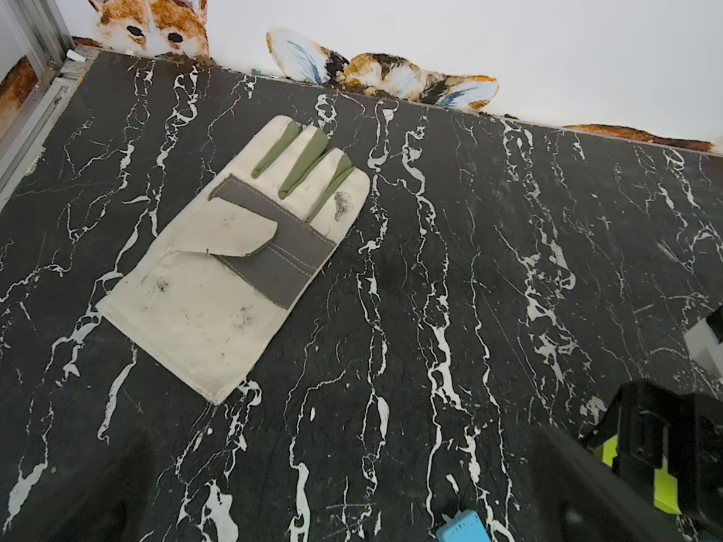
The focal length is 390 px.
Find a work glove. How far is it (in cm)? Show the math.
Pixel: (204, 301)
Endpoints: (155, 358), (340, 150)
Apparent size = sqrt((340 - 155)^2 + (358 - 150)^2) = 278 px
Actual size ≈ 24.0 cm
Depth = focal length * actual size / apparent size = 390 * 24.0 / 278 = 33.7 cm
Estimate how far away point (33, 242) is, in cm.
32.9
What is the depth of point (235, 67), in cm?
49.7
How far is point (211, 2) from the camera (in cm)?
43.7
